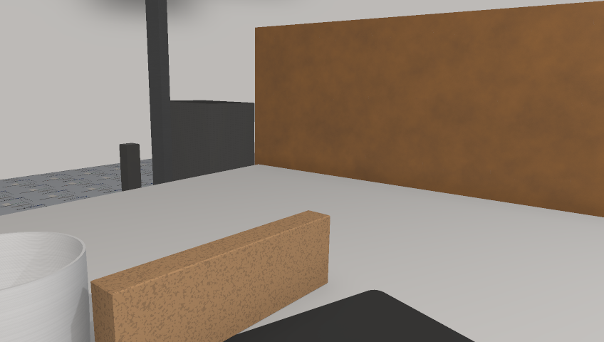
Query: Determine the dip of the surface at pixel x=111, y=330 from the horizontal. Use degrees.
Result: 90°
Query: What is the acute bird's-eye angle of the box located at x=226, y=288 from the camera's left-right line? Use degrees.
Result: 51°
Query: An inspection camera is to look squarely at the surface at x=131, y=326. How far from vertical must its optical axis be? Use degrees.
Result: 90°
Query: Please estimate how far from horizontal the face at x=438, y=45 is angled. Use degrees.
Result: 90°
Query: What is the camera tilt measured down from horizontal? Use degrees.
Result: 11°
